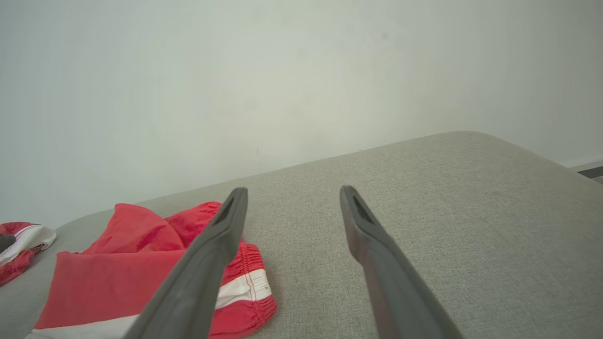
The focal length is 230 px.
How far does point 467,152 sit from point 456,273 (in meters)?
0.25

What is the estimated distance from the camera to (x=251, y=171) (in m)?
0.69

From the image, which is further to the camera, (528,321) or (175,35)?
(175,35)

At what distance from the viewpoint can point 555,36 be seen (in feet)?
1.66

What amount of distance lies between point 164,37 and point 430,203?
677 millimetres

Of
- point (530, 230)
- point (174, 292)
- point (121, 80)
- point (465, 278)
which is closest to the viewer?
point (174, 292)

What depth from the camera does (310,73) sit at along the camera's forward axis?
1.874 feet

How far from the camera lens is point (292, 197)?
0.36 metres

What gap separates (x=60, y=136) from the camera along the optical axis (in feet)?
2.18

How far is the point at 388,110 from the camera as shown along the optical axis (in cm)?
60.4

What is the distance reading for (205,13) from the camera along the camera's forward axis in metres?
0.52

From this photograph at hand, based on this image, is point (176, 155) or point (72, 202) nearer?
point (176, 155)

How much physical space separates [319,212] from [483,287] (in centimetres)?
18.7

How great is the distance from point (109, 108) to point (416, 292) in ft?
2.74

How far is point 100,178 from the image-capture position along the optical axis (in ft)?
2.37

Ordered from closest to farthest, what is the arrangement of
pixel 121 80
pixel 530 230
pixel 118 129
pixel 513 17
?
pixel 530 230
pixel 513 17
pixel 121 80
pixel 118 129

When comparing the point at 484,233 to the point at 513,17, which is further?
the point at 513,17

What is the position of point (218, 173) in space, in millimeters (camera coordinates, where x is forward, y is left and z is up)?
(700, 253, 39)

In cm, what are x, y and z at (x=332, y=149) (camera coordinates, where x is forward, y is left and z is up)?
(65.5, -8.7, 10.5)

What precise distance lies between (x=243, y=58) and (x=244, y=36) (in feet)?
0.16

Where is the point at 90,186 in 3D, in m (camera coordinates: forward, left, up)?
(0.736, 0.694, 0.001)

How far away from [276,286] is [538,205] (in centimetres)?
29.4

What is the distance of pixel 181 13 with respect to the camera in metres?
0.53
